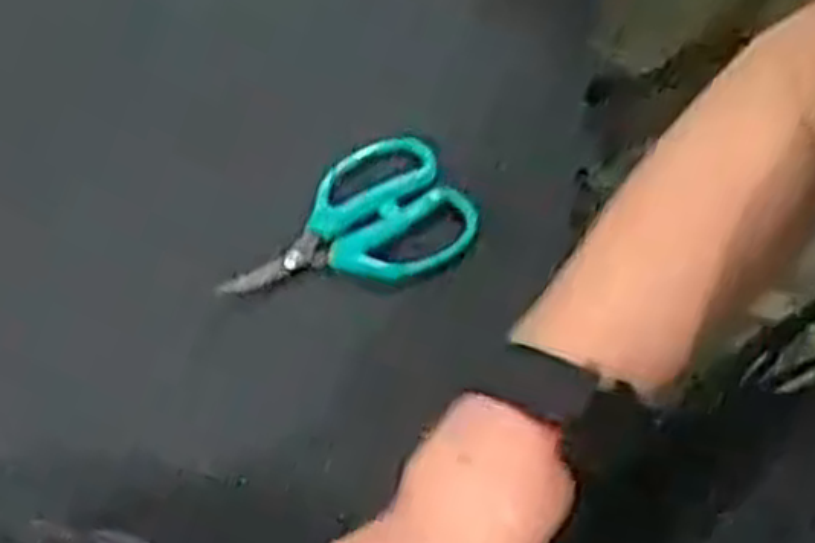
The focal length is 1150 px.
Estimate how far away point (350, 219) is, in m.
0.630
